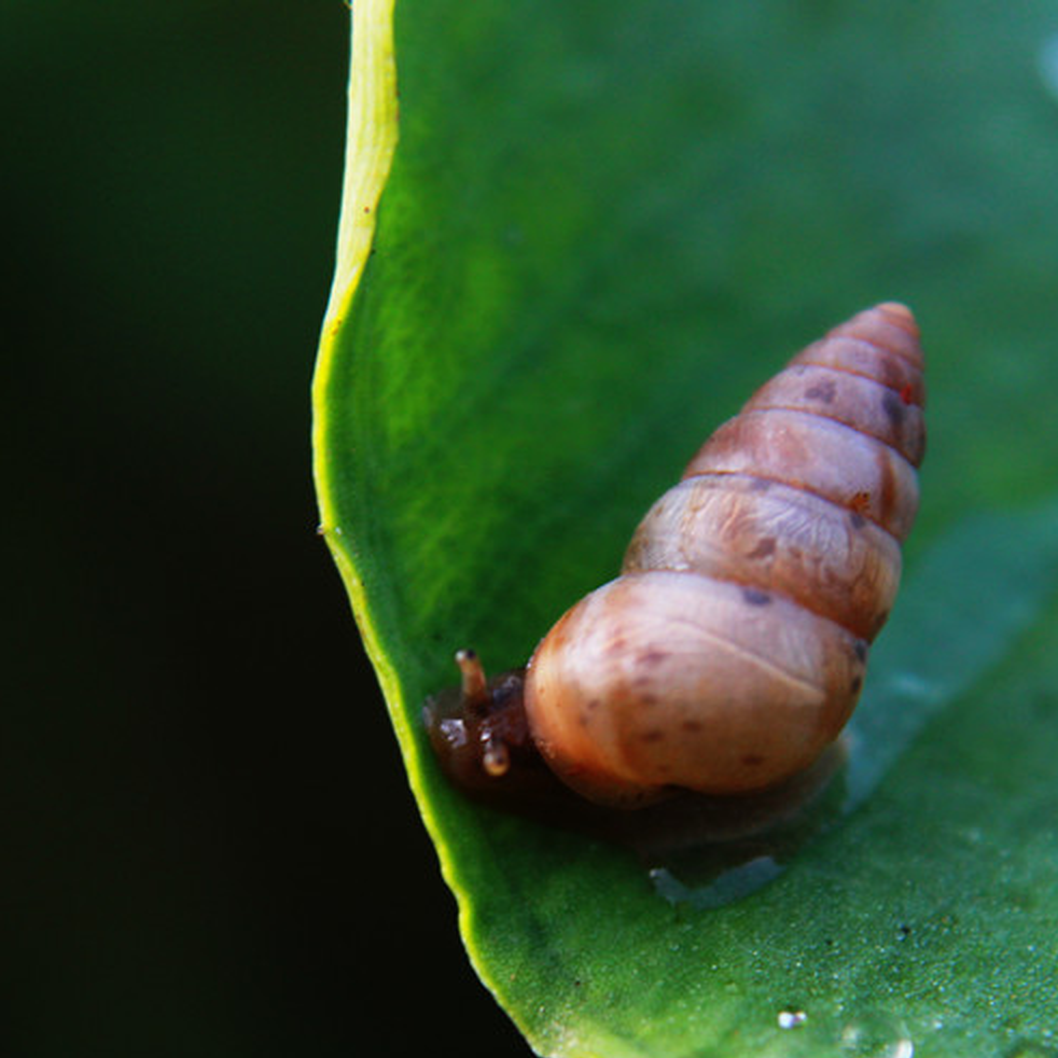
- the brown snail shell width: 0.7 centimetres
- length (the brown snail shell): 1.6 centimetres
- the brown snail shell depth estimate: 5.0 centimetres
